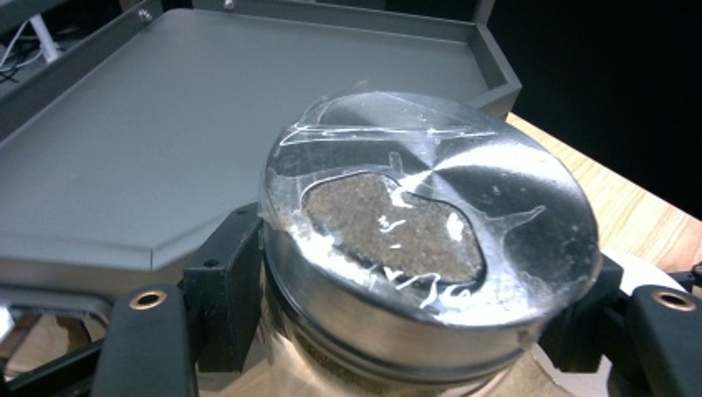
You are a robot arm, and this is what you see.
<question>What's the z-distance of point (658, 47) from the camera in mm? No need to be exact.</question>
<answer>707 mm</answer>
<question>From point (658, 47), how far is point (656, 240) in mm? No need to be exact.</question>
<answer>578 mm</answer>
<question>Tell me the distance from the viewpoint to point (673, 90). Give it in mm. No need to be exact.</question>
<answer>718 mm</answer>
